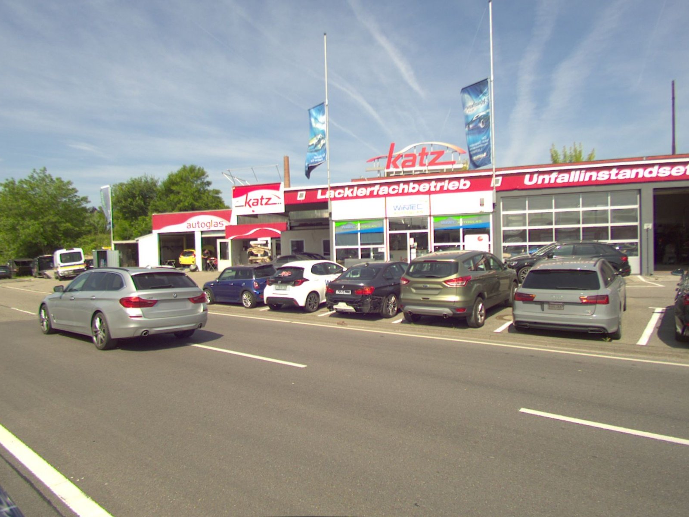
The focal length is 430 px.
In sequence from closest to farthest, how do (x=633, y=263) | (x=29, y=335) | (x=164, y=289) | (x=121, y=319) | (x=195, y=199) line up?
(x=164, y=289) → (x=121, y=319) → (x=29, y=335) → (x=633, y=263) → (x=195, y=199)

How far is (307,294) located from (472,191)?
1057 cm

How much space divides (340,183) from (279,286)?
942cm

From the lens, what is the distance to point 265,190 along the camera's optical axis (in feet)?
73.1

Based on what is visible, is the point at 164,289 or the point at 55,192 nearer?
the point at 164,289

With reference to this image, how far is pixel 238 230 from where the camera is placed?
31446 millimetres

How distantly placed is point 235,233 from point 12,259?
3927 centimetres

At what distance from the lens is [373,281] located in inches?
443

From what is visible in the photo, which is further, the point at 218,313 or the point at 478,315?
the point at 478,315

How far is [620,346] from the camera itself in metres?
7.42

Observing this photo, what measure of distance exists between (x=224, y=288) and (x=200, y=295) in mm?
516

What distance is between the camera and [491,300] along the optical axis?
10.6 metres

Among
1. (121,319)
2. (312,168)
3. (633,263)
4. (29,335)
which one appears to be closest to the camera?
(121,319)

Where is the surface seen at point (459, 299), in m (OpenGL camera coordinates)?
(2.44, -0.85, -9.42)

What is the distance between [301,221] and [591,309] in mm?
23945

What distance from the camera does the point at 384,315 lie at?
37.5 ft

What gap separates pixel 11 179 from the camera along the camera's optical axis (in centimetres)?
4678

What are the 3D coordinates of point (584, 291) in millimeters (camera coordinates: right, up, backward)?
(4274, -573, -8036)

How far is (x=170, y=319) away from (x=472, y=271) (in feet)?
21.2

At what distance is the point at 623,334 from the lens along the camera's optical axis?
8404mm

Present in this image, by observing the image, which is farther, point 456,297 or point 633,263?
point 633,263

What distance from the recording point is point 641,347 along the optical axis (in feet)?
24.1

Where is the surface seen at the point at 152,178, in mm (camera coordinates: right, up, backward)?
(-22681, 9179, -49202)
